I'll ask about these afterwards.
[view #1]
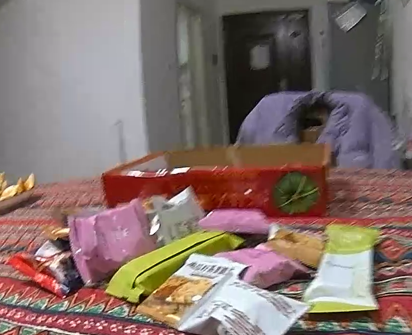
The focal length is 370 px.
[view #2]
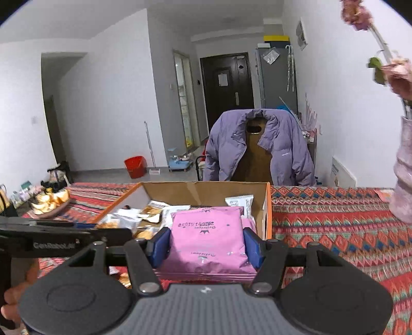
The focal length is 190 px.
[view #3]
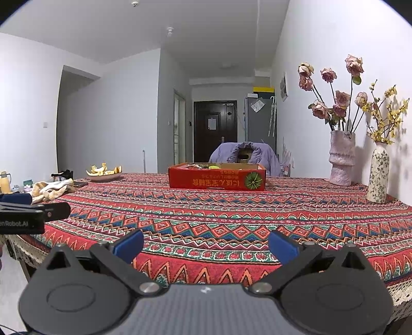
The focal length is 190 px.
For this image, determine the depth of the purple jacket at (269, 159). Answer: 1.45 m
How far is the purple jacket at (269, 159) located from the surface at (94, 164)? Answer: 3.34 m
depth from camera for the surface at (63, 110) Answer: 3.23 m
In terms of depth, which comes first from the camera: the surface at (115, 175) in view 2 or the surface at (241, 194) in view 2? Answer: the surface at (241, 194) in view 2
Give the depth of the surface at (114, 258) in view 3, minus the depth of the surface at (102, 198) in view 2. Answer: -0.51 m
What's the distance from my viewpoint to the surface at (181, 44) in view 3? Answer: 2.61 m
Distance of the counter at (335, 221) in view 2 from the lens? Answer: 0.34 m
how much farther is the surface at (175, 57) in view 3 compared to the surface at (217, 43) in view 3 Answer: 0.55 m
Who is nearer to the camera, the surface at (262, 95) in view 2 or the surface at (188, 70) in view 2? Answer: the surface at (262, 95) in view 2
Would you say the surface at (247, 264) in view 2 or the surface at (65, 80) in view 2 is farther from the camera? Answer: the surface at (65, 80) in view 2
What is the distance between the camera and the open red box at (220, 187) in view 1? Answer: 0.50 m
